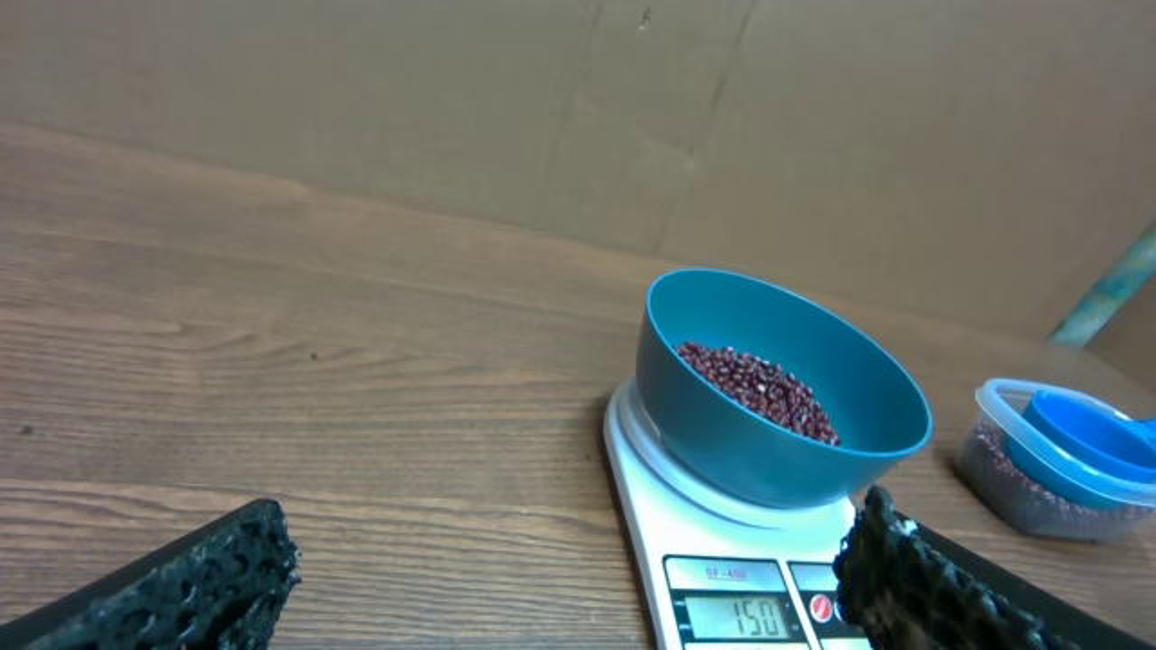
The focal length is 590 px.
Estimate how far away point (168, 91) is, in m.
0.505
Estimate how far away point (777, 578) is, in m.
0.299
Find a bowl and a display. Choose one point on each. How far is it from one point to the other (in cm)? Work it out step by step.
Bowl: pixel (712, 307), depth ≈ 40.5 cm
Display: pixel (728, 616), depth ≈ 27.4 cm
Offset across the image ≈ 15.1 cm
Depth offset = 40.5 - 27.4 = 13.1 cm
Total distance = √(offset across the image² + depth offset²) = √(15.1² + 13.1²) = 20.0 cm
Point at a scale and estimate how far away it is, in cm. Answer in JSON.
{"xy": [736, 557], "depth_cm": 30.2}
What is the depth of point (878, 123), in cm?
64.6
